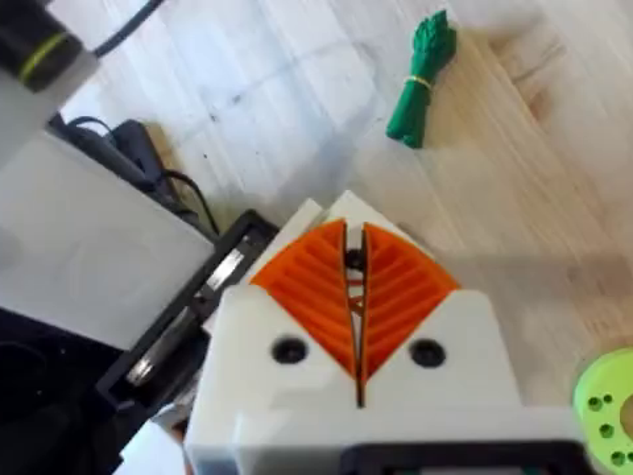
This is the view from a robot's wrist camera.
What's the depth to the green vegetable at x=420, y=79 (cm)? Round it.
Roughly 36 centimetres
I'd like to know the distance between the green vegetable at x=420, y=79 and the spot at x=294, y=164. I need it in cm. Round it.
Roughly 12 centimetres
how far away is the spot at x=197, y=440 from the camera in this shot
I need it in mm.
Roughly 99 millimetres
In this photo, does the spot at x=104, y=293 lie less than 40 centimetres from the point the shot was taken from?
Yes
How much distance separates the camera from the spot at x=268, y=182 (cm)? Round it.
Roughly 41 centimetres
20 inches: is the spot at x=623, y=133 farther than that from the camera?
No
